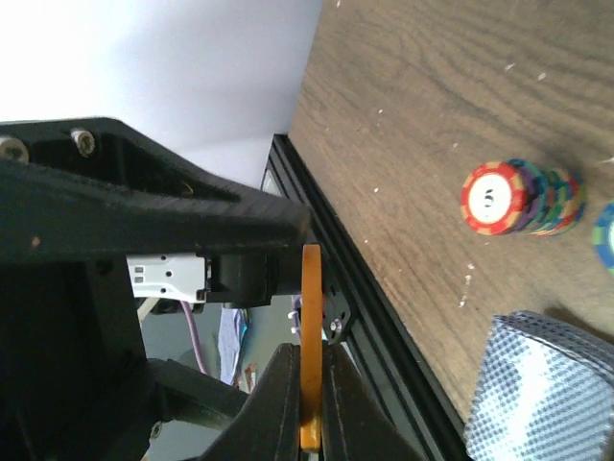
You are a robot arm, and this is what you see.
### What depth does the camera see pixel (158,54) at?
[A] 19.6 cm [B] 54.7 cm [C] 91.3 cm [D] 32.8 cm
B

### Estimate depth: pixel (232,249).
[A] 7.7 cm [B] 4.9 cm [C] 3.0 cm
A

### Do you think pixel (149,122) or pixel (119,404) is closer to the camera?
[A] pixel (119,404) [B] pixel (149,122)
A

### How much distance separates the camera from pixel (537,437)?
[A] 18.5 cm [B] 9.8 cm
A

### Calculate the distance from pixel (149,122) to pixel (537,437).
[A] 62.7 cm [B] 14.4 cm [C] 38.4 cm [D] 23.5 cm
A

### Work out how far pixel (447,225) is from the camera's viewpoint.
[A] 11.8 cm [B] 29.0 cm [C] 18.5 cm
B

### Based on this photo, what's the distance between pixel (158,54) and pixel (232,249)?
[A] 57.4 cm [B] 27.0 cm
A

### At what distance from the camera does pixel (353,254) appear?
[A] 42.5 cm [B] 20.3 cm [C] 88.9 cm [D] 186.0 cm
A

